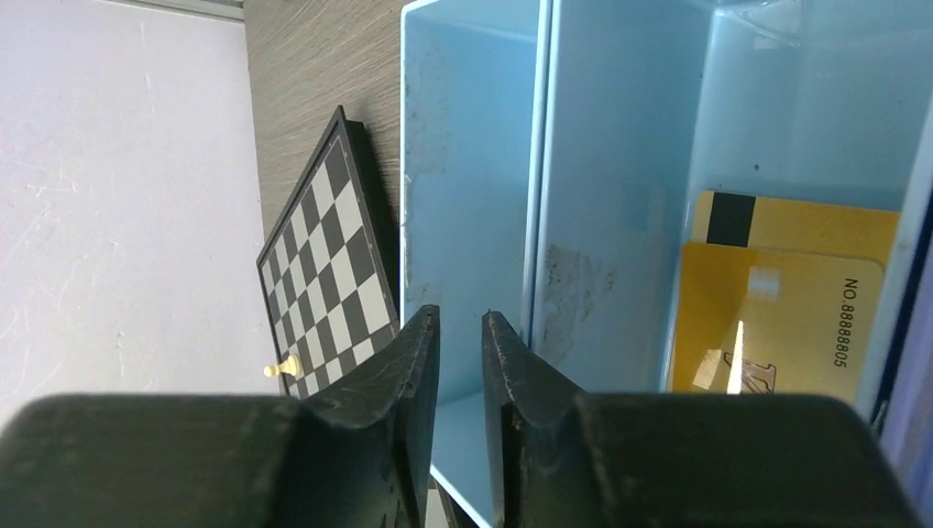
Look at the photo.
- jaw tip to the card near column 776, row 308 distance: 9 centimeters
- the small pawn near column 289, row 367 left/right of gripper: left
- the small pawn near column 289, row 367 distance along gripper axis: 15 centimeters
